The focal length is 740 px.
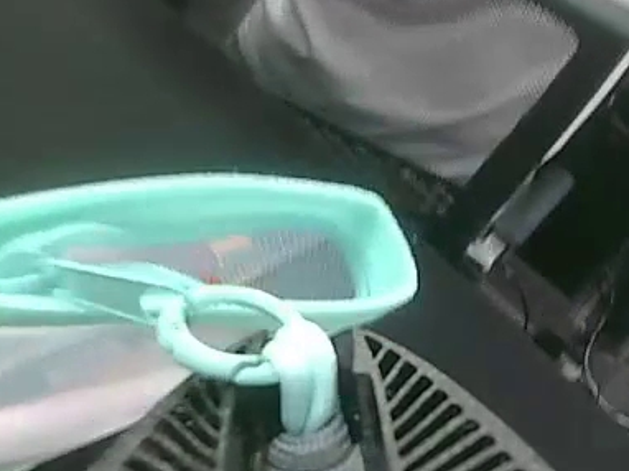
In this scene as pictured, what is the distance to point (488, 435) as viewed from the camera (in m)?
0.097

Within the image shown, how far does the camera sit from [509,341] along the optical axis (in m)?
0.455

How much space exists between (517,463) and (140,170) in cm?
36.7

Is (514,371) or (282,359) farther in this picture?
(514,371)

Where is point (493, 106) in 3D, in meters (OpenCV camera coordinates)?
(0.153, -0.111, 0.628)

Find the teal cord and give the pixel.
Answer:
(302, 381)

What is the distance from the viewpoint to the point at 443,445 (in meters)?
0.097

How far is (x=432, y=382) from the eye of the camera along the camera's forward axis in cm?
11.1

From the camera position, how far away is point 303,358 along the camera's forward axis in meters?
0.114

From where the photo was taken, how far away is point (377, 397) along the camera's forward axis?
0.110 metres

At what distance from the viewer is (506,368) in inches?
17.34

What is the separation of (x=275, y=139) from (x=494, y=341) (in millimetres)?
193

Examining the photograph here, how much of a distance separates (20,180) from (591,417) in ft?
1.147

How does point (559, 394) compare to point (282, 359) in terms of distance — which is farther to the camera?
point (559, 394)

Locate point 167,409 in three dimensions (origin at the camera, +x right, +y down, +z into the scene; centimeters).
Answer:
(-2.1, 2.5, 10.7)

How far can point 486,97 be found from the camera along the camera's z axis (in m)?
0.627

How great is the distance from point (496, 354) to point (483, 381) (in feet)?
0.081

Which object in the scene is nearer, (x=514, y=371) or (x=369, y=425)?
(x=369, y=425)
